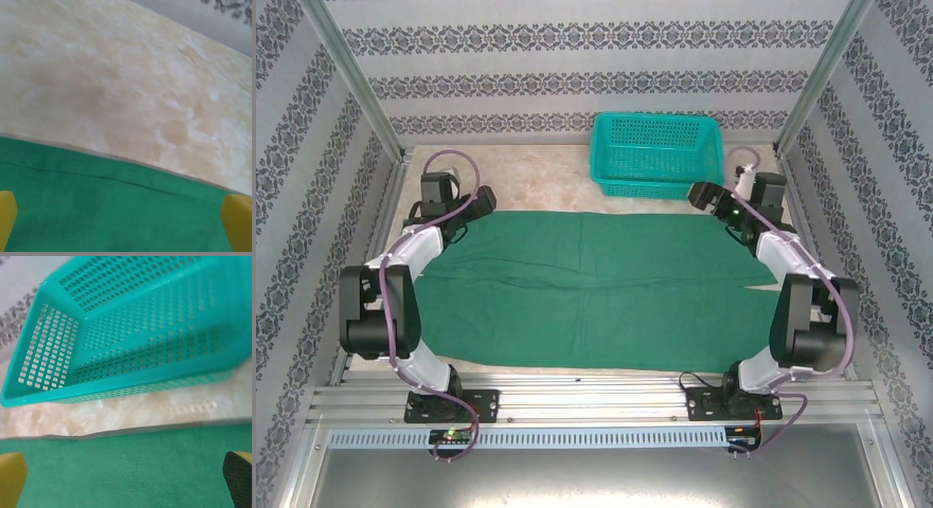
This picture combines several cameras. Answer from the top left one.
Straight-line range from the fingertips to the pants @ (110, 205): 4.6in.
